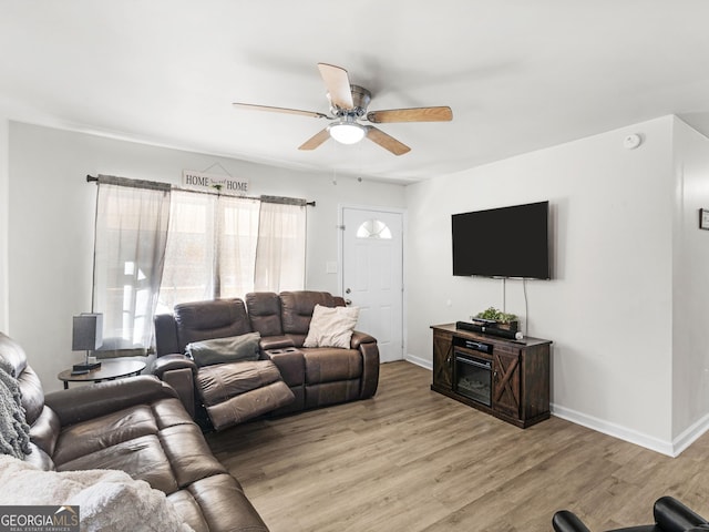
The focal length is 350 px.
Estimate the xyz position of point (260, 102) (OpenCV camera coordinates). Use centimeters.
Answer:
(-67, -116, 248)

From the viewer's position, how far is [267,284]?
13.3 feet

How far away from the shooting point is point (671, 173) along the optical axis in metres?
2.61

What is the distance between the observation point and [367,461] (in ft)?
8.13

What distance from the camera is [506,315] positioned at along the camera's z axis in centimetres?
354

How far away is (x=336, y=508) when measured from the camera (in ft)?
6.59

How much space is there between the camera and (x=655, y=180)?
267 centimetres

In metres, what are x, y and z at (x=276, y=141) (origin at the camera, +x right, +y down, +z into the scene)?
(-0.74, -1.18, 3.29)

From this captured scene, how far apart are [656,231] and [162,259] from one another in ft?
14.0

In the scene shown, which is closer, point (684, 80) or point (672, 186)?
point (684, 80)

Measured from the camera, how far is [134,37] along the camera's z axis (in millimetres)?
1773

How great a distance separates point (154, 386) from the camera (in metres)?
2.37

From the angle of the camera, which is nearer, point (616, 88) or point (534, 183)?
point (616, 88)

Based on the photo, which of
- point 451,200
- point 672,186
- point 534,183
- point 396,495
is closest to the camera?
point 396,495

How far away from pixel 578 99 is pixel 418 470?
2.77m

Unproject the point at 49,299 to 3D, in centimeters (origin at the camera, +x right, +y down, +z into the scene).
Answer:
(-265, 29, 303)

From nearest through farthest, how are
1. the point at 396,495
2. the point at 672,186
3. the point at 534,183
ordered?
the point at 396,495, the point at 672,186, the point at 534,183

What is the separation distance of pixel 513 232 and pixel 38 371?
454 cm

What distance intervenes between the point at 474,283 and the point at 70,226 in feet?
13.4

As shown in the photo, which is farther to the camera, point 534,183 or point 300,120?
point 534,183

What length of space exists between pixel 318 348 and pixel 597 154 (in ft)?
10.2

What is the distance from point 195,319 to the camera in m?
3.35

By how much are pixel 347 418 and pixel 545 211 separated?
2.65 meters
